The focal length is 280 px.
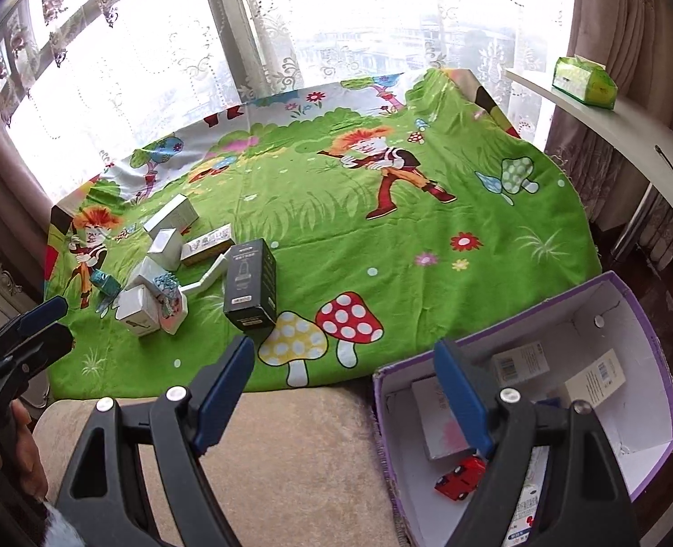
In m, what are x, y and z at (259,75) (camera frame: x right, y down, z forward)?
(-0.191, -0.477, 0.531)

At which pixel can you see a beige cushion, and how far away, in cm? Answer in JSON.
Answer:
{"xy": [273, 469], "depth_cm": 13.7}

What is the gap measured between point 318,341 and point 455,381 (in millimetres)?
167

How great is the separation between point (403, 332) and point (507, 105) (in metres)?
0.726

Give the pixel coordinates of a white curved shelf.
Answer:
(633, 131)

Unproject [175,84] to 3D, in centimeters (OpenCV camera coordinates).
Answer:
(-41.0, -46.5, 48.5)

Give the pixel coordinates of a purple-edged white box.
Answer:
(630, 379)

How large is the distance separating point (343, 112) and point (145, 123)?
53.1 cm

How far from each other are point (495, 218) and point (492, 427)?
0.273m

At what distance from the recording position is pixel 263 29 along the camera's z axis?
44.0cm

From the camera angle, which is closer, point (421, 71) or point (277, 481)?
point (277, 481)

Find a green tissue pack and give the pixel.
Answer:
(585, 81)

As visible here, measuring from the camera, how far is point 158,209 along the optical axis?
456 mm

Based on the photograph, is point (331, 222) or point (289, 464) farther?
point (331, 222)

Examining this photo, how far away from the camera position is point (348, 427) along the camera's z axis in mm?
186

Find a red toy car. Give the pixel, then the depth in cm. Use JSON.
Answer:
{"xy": [460, 476], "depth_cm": 19.7}

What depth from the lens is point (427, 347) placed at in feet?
0.717

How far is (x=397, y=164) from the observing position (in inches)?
15.12

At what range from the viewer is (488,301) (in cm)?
22.7

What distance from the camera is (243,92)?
0.559 meters

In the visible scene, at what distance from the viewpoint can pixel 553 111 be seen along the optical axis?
550 mm

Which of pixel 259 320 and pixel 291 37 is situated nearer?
pixel 259 320
